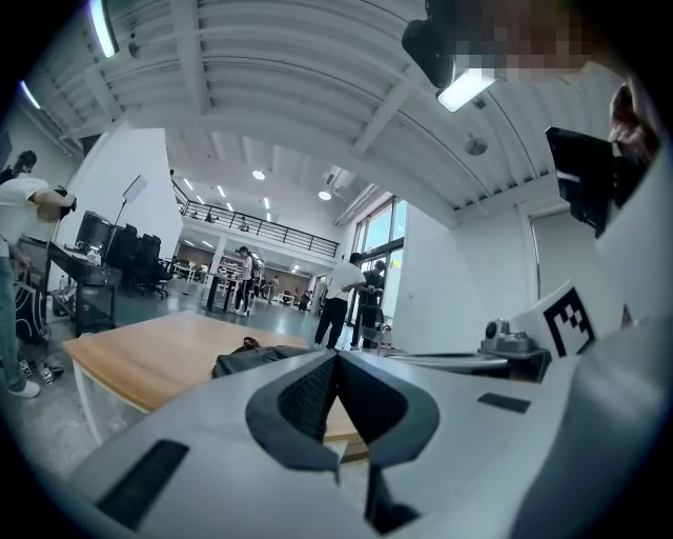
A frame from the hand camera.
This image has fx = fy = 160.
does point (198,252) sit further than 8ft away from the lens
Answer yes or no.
Yes
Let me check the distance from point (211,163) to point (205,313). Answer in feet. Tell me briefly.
Measured point to point, point (211,163) and point (205,313) are 22.4ft apart.
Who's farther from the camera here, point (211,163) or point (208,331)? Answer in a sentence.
Out of point (211,163) and point (208,331), the one further from the camera is point (211,163).
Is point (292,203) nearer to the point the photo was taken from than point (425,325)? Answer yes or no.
No
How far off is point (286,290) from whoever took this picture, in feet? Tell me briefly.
Looking through the camera, point (286,290) is about 23.2ft away.
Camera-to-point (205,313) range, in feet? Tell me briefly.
Judging by eye, point (205,313) is 8.4ft from the camera.
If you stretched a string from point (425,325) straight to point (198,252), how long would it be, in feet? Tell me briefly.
From point (425,325) to point (198,252) it is 28.7ft.
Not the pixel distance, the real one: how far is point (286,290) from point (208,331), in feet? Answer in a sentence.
The vector from point (286,290) to point (208,331) has a length of 21.0ft.
